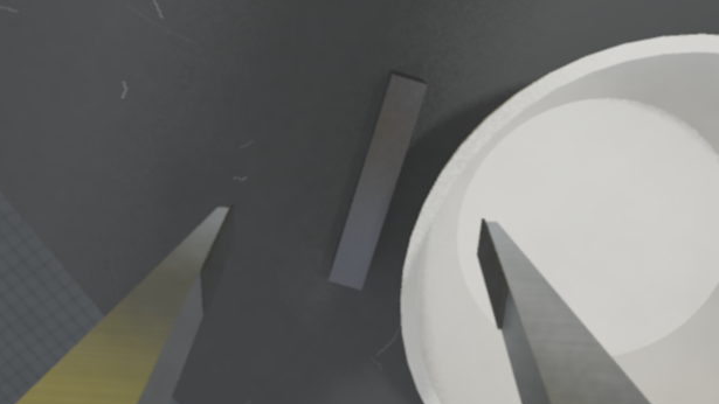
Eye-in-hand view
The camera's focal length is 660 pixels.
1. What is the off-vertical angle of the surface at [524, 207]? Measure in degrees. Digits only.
90
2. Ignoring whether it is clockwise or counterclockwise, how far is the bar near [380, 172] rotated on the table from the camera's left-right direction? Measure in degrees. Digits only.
73
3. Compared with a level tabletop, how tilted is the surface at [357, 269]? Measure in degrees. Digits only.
0
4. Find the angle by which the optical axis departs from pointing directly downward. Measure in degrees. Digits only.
16
